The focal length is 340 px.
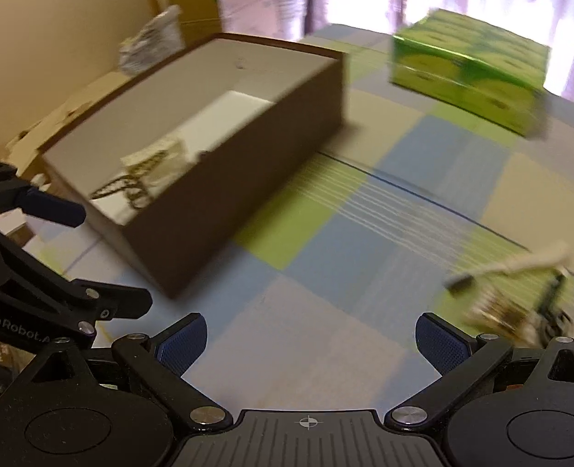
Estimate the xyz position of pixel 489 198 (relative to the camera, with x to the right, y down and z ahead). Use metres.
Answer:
(0.245, -0.042, 0.364)

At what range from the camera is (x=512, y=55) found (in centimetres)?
41.2

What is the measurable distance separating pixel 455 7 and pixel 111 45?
1656mm

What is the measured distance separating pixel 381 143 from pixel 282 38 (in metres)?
1.339

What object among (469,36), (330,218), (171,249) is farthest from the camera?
(469,36)

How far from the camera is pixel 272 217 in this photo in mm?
380

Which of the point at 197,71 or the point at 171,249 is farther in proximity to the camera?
the point at 197,71

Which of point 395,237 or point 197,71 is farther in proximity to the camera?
point 197,71

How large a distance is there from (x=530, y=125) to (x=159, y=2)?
143.6cm

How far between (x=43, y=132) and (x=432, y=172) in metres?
1.537

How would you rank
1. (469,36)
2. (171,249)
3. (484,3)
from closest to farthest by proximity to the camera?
1. (171,249)
2. (469,36)
3. (484,3)

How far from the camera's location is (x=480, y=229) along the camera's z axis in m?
0.340

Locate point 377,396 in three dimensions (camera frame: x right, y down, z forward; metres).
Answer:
(0.070, 0.129, 0.244)

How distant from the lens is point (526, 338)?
0.765 feet

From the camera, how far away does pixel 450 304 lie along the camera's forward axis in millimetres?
292

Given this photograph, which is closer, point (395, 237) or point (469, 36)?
point (395, 237)

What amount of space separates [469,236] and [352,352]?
0.184 metres

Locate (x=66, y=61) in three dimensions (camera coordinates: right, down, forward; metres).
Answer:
(-1.073, -0.814, 1.242)

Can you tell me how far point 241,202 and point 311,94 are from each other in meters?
0.143

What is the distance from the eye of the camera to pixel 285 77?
18.65 inches

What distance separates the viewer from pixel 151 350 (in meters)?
0.084

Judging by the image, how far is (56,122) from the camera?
1222 mm

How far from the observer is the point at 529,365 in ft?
0.226
